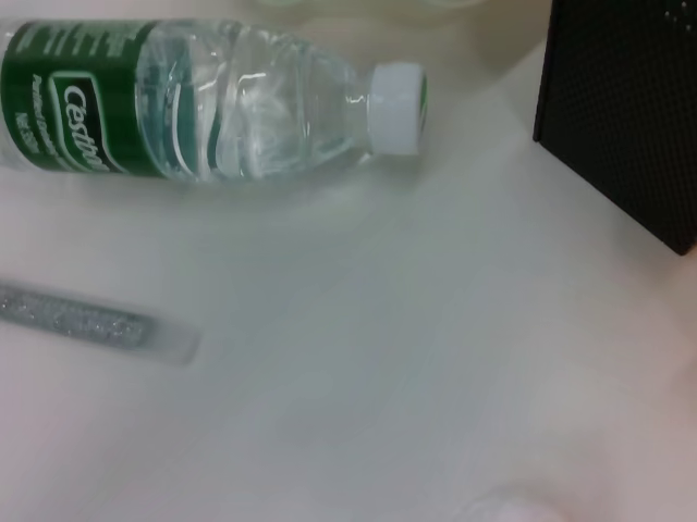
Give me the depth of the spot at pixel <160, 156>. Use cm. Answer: The camera is separated from the spot at pixel <160, 156> by 24 centimeters.
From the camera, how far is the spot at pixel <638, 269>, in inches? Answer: The depth of the spot at pixel <638, 269> is 9 inches.
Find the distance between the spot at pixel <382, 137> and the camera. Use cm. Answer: From the lens, the spot at pixel <382, 137> is about 24 centimeters away.
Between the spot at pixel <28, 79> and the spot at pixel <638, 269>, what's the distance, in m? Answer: Taking depth into account, the spot at pixel <28, 79> and the spot at pixel <638, 269> are 0.23 meters apart.
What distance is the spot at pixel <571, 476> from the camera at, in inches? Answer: The depth of the spot at pixel <571, 476> is 8 inches.
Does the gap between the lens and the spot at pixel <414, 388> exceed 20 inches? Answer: no
